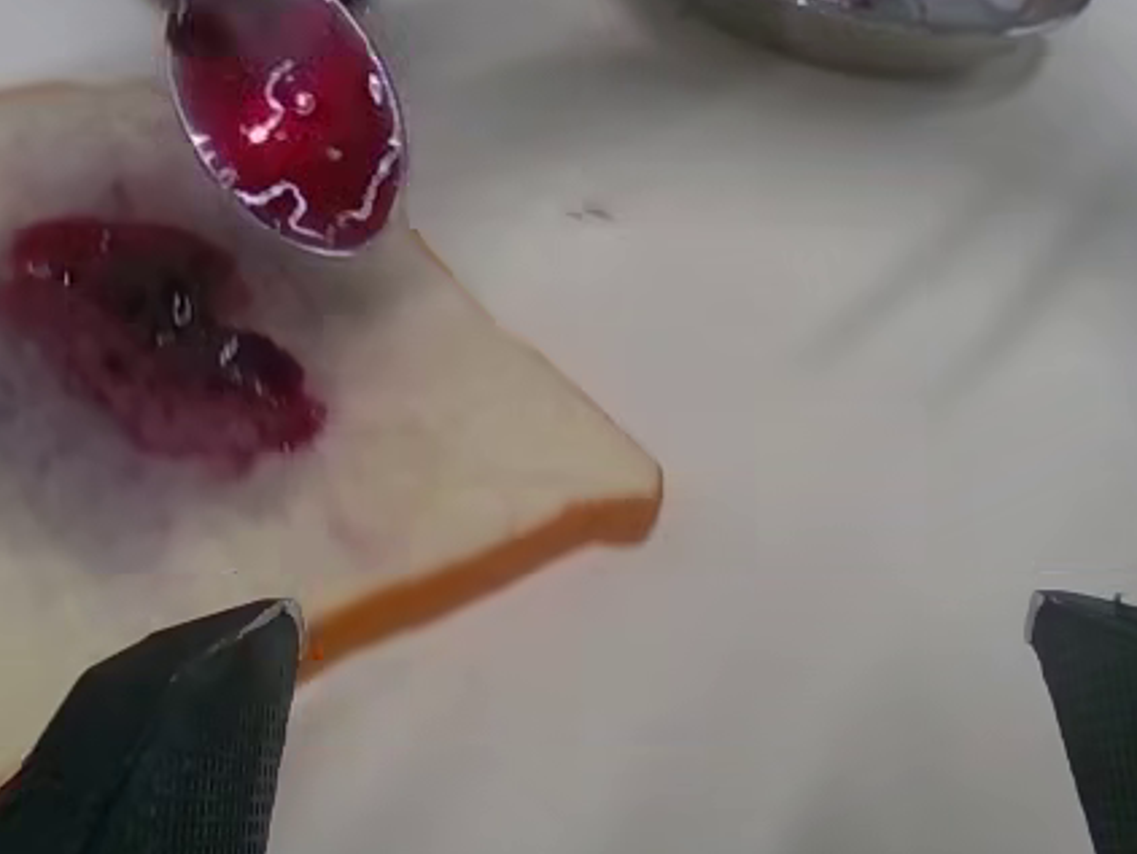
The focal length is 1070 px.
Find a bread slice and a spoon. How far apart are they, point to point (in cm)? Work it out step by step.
Bread slice: at (125, 427), depth ≈ 15.2 cm
Spoon: at (284, 103), depth ≈ 14.6 cm
Offset across the image ≈ 5.0 cm
Depth offset = 15.2 - 14.6 = 0.6 cm
Distance = √(offset across the image² + depth offset²) = √(5.0² + 0.6²) = 5.0 cm
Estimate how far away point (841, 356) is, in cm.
21.0
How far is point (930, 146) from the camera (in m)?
0.274
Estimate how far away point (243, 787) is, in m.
0.087
